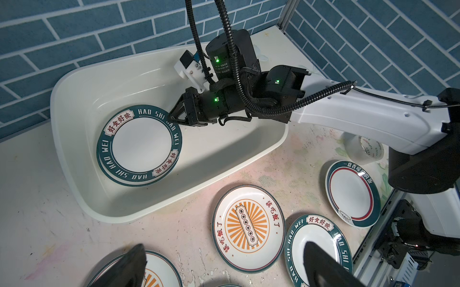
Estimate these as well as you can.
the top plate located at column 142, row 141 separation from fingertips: 37.2 centimetres
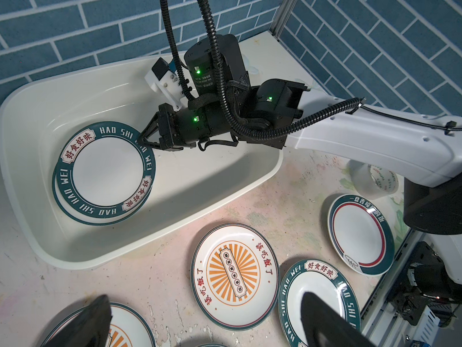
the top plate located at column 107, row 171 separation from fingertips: 37.2 centimetres
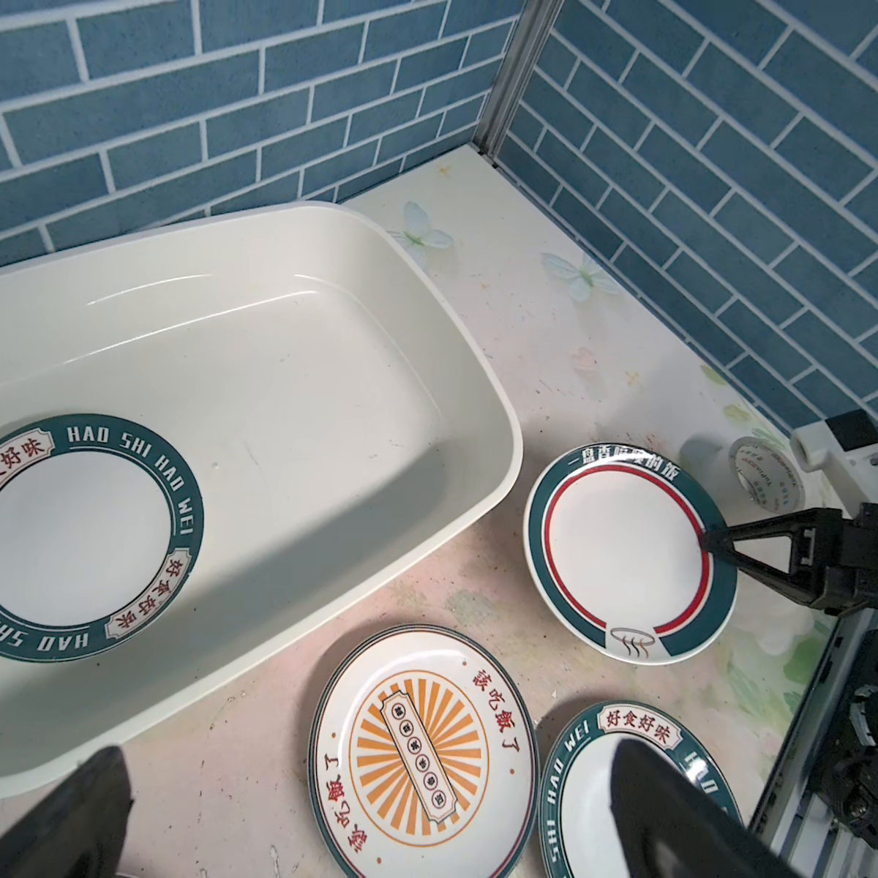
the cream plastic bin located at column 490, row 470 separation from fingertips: 34.6 centimetres
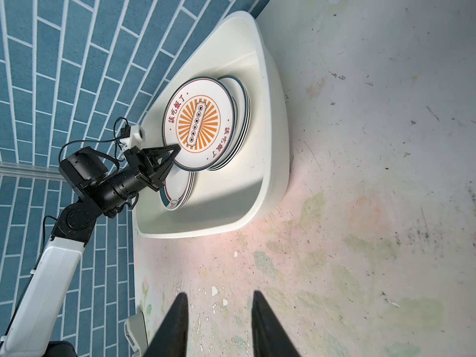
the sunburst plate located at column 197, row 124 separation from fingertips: 37.8 centimetres
